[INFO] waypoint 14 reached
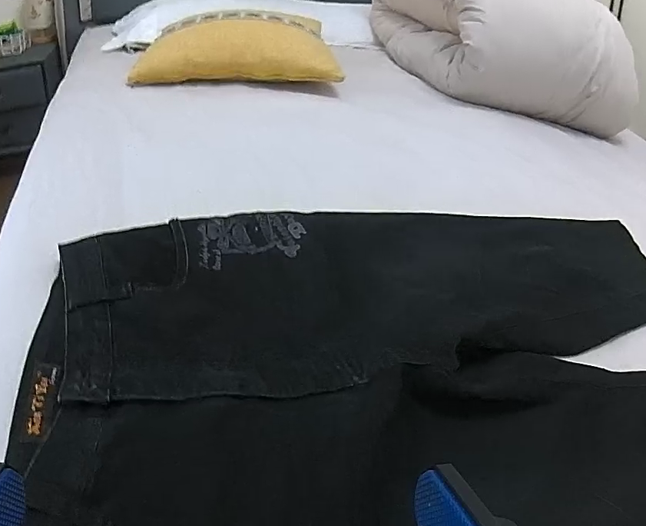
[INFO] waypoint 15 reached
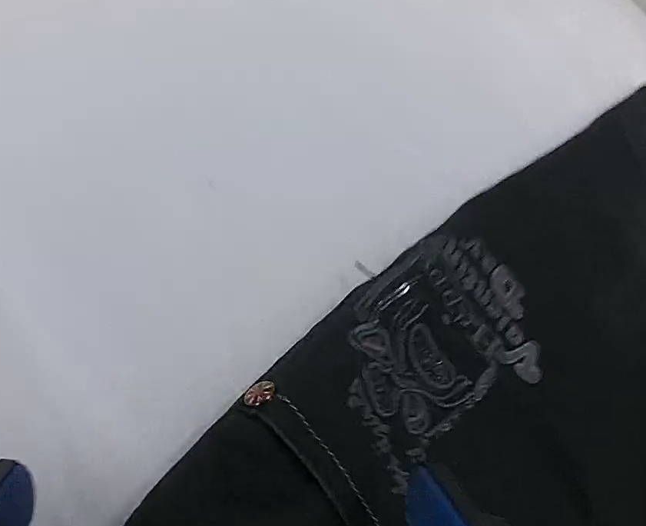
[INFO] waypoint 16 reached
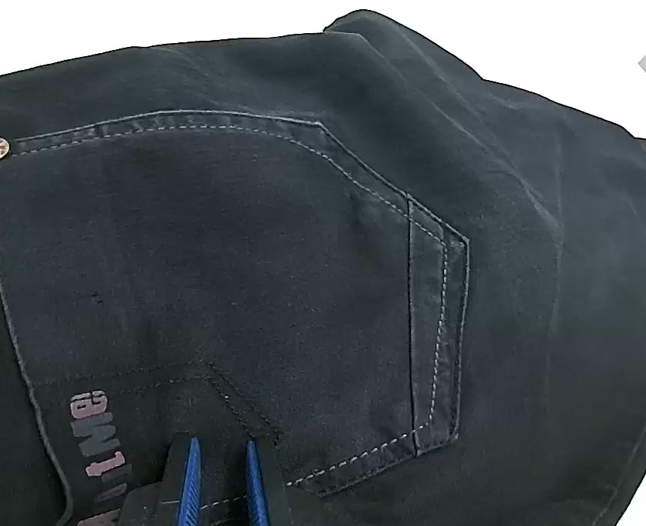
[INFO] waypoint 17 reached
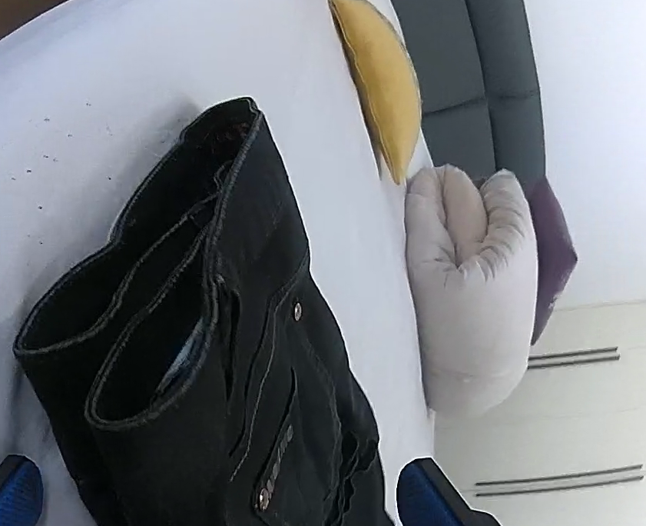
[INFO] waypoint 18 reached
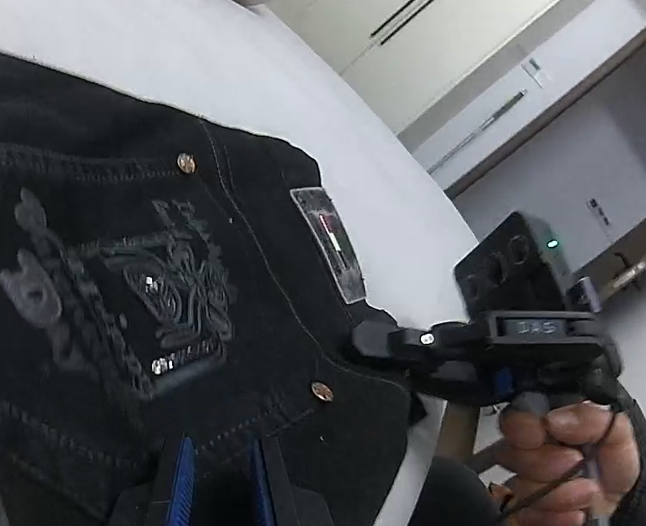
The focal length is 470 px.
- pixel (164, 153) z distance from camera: 18.3cm
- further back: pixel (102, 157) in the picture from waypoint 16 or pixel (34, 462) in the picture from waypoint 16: pixel (102, 157) in the picture from waypoint 16
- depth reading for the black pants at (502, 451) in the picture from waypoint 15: 18.3cm
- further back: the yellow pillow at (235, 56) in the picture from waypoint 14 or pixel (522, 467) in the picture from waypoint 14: the yellow pillow at (235, 56) in the picture from waypoint 14
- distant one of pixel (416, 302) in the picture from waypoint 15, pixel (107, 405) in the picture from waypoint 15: pixel (416, 302) in the picture from waypoint 15
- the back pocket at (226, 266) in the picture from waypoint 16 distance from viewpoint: 13.3cm
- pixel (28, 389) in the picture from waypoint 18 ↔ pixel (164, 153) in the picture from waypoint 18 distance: 11.6cm
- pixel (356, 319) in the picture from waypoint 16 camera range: 14.7cm
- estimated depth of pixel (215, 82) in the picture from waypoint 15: 24.2cm
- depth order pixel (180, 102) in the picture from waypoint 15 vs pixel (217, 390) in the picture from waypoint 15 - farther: pixel (180, 102) in the picture from waypoint 15
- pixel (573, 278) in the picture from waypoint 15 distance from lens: 24.2cm
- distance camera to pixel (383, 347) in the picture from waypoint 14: 40.5cm
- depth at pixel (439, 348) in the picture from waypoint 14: 41.5cm
